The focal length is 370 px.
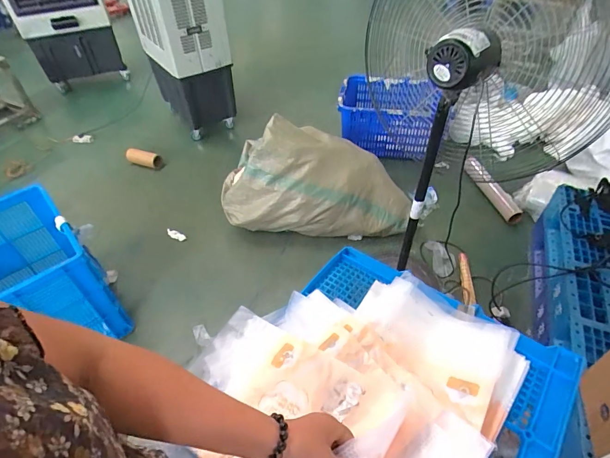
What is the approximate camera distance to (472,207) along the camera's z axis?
78.69 inches

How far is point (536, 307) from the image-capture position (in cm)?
148.4

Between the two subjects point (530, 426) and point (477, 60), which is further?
point (477, 60)

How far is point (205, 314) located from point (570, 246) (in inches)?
62.01

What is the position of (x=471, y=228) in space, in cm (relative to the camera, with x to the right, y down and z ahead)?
(91.1, -0.4, 201.6)

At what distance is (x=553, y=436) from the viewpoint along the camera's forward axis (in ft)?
1.900

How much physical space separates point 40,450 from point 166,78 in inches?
100.64

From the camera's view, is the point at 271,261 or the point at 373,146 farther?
the point at 373,146

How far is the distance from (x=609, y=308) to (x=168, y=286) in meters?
1.790

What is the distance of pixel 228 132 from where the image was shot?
8.263 ft

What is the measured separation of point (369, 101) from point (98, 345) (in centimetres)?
248.3

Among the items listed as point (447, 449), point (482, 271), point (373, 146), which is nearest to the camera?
point (447, 449)

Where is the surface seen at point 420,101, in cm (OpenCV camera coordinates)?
(69.4, -76.7, 221.4)

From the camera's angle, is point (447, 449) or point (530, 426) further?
point (530, 426)

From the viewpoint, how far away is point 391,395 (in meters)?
0.562

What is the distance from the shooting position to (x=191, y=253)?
187.5 centimetres

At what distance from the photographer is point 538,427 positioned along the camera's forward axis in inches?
22.97

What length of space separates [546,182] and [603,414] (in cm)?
138.4

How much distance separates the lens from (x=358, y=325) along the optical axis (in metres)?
0.660

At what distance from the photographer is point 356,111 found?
7.051 ft

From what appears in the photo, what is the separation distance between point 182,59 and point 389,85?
1.282 m

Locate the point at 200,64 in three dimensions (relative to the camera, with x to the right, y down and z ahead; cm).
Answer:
(-62.6, -99.0, 221.0)

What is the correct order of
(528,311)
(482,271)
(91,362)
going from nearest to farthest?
(91,362) < (528,311) < (482,271)
